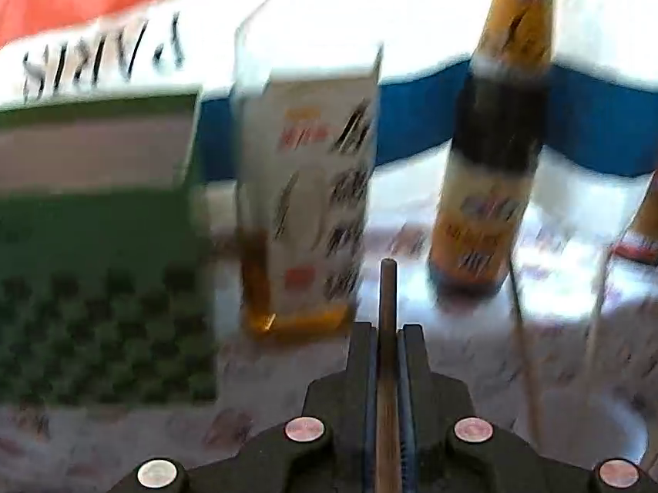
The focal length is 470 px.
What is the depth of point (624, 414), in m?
0.292
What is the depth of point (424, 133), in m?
0.298
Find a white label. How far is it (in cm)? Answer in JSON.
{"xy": [307, 133], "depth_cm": 20.8}
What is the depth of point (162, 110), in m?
0.255
